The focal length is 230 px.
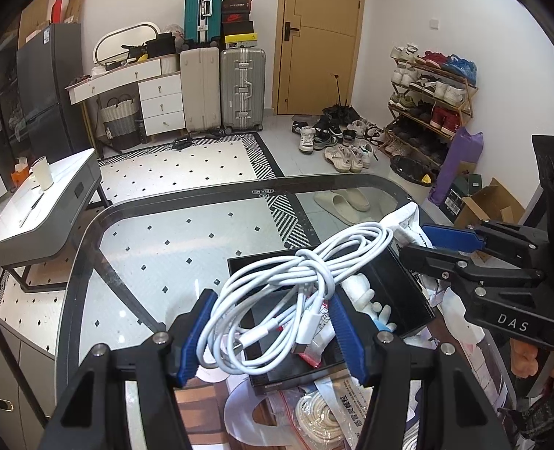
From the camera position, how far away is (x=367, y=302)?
220 mm

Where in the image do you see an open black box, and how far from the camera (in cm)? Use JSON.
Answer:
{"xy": [404, 284], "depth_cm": 20.6}

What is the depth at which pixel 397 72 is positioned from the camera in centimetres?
123.4

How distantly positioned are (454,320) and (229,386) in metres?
0.31

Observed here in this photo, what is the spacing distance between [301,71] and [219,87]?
3.182 ft

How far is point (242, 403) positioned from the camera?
0.16 metres

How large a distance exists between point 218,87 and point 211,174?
79.3cm

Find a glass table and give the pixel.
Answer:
(165,254)

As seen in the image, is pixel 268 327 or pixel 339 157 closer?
pixel 268 327

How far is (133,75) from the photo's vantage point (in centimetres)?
114.6

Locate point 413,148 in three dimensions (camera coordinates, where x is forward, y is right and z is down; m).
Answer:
(1.394, 1.011, -0.580)

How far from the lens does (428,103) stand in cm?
121.8

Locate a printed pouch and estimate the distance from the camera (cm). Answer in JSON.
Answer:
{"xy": [353, 405], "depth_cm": 14.0}

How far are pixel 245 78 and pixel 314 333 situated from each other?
1806 millimetres

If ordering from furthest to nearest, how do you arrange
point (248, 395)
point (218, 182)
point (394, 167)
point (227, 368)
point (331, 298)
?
point (218, 182) → point (394, 167) → point (248, 395) → point (331, 298) → point (227, 368)

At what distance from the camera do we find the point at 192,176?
4.063 ft

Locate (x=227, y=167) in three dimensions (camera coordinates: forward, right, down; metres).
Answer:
(1.322, -0.300, -0.349)

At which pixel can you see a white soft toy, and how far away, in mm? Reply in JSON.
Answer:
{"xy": [364, 299], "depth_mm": 220}

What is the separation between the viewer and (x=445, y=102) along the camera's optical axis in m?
0.97

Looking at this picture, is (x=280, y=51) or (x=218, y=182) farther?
(x=280, y=51)

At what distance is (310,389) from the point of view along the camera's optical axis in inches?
6.72

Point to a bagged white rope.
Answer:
(320, 413)
